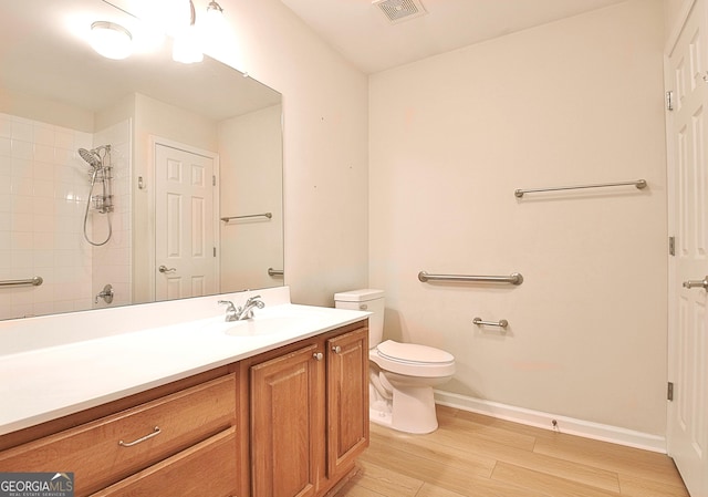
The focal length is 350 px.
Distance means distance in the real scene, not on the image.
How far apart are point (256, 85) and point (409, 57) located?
1296 mm

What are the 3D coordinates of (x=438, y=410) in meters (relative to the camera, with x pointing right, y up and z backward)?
(0.59, -1.12, -2.39)

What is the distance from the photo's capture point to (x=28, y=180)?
3.45 feet

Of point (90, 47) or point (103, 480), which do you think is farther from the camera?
point (90, 47)

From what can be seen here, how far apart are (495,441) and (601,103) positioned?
2049 mm

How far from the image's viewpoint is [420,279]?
2543mm

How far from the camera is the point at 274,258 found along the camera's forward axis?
1918 mm

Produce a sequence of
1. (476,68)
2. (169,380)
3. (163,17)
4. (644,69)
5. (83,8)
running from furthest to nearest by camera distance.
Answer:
(476,68)
(644,69)
(163,17)
(83,8)
(169,380)

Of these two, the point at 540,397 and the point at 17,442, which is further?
the point at 540,397

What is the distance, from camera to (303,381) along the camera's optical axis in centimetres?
129

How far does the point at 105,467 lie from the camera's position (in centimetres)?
74

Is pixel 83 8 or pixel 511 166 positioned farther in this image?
pixel 511 166

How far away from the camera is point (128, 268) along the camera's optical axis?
128 centimetres

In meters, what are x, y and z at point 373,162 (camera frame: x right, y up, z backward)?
(0.16, 0.70, -2.79)

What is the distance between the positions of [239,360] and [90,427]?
38 cm

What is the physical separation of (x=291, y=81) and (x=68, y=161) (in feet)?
4.16

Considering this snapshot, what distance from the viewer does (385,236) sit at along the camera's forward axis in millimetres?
2725

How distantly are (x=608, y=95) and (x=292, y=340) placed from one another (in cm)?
221

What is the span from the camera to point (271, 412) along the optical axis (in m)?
1.15

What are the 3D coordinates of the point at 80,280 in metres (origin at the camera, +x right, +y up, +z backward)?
(-0.92, -0.11, -1.16)

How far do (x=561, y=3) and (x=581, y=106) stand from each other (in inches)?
23.1

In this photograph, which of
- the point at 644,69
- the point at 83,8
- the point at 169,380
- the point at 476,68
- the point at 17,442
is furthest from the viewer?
the point at 476,68

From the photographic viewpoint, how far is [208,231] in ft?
5.26
